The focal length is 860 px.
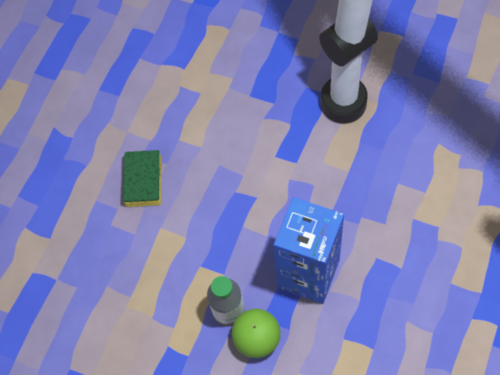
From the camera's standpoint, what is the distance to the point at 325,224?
1176 millimetres

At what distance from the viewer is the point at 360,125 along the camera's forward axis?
1.45 meters

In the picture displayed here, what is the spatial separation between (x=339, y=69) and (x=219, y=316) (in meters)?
0.42

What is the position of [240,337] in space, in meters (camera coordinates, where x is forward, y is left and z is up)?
(1.256, 0.014, -0.218)

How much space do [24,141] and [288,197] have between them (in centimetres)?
46.6

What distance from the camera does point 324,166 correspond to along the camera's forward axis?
1.43 meters

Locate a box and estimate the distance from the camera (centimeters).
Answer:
(308, 249), 116.2 centimeters

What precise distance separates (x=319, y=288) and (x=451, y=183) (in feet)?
0.99

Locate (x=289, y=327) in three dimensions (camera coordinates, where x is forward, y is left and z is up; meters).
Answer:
(1.317, -0.060, -0.214)

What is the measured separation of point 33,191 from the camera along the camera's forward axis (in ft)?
4.72

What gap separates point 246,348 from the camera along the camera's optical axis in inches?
49.35

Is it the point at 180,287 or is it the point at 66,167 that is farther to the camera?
the point at 66,167

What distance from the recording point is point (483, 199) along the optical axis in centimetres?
138.4

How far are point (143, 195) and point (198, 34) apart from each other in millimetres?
336

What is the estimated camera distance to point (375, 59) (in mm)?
1504

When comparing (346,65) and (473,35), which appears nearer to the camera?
(346,65)

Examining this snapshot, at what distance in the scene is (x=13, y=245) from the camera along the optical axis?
140.1 centimetres

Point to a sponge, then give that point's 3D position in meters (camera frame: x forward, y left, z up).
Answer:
(142, 178), at (1.407, 0.175, 0.015)

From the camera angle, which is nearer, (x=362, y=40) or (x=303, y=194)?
(x=362, y=40)
